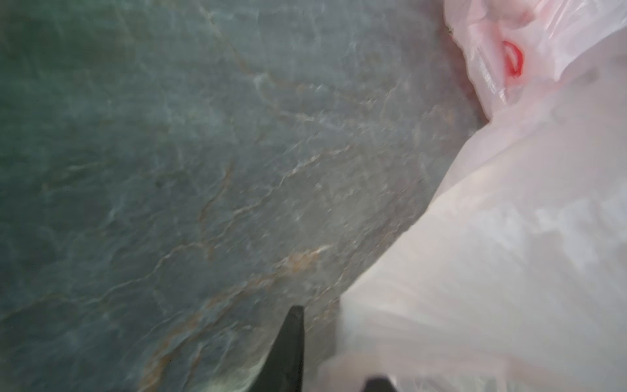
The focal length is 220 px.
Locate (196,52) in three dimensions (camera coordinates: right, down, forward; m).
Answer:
(-0.060, -0.066, 0.110)

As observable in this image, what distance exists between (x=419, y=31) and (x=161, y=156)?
27.2cm

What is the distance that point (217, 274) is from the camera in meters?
0.104

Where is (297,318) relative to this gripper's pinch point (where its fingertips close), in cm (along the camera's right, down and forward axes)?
(-0.8, 0.1, 0.2)

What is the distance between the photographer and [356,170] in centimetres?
16.3

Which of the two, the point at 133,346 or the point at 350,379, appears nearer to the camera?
the point at 133,346

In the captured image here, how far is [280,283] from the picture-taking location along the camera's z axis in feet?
0.396

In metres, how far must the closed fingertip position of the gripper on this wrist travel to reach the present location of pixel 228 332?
0.044

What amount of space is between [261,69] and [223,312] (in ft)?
0.406

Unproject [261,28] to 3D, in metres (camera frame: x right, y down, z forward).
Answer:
(-0.033, -0.093, 0.132)

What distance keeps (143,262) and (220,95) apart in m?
0.081

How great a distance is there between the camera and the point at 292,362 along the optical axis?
71 millimetres

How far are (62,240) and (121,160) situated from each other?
1.29 inches

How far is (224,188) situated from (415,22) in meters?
0.260

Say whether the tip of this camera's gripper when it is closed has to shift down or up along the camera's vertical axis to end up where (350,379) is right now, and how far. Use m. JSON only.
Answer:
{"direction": "down", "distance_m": 0.059}

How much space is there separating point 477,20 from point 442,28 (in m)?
0.036

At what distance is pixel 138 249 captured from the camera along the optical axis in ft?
0.293

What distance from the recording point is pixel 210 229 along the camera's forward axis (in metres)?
0.105

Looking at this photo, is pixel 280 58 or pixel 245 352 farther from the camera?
pixel 280 58

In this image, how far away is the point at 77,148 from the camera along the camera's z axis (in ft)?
0.272

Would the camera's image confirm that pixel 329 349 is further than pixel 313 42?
No

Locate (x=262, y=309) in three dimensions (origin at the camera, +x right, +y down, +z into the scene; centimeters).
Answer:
(-2.8, 5.6, 11.4)

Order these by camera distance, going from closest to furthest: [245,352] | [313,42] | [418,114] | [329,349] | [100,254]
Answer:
1. [100,254]
2. [245,352]
3. [329,349]
4. [313,42]
5. [418,114]

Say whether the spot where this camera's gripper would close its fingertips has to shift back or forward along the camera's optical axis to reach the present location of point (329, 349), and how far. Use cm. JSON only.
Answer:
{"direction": "forward", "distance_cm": 3.8}

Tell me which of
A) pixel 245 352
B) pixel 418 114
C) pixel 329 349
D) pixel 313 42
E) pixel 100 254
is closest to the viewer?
pixel 100 254

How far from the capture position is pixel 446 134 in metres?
0.247

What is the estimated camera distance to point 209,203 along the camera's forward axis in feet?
0.347
